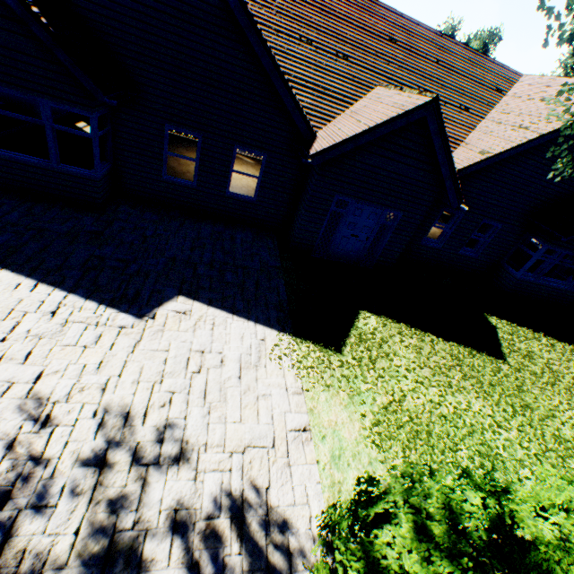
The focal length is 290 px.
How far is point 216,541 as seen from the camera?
356 centimetres

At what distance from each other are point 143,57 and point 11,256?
19.0ft

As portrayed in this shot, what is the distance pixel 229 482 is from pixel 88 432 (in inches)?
82.8

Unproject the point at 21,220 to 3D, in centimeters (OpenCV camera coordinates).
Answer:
(-654, -165, 708)

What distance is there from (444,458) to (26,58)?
11.9 meters

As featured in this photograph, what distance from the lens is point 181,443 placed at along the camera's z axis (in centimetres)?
429

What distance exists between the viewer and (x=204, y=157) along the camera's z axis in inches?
352

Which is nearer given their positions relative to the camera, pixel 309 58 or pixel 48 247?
pixel 48 247

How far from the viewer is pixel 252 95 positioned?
26.6ft

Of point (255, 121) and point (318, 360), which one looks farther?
point (255, 121)

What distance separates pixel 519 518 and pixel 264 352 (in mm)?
4429

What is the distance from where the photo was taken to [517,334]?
10.2m

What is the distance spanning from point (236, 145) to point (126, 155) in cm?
333

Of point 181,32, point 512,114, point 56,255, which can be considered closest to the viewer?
point 56,255

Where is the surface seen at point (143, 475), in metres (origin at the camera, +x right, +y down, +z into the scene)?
(-1.92, 2.53, 3.85)

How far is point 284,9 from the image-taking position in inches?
371

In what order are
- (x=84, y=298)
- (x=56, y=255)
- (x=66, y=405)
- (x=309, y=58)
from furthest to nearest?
(x=309, y=58) > (x=56, y=255) > (x=84, y=298) > (x=66, y=405)

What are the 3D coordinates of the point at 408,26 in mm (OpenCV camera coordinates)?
(4754, -10192, 11227)

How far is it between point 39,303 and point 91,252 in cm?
191

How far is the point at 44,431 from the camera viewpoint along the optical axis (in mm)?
3896

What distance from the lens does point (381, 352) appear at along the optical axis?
7215mm

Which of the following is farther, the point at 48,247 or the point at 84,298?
the point at 48,247

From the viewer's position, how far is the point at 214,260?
26.9 feet
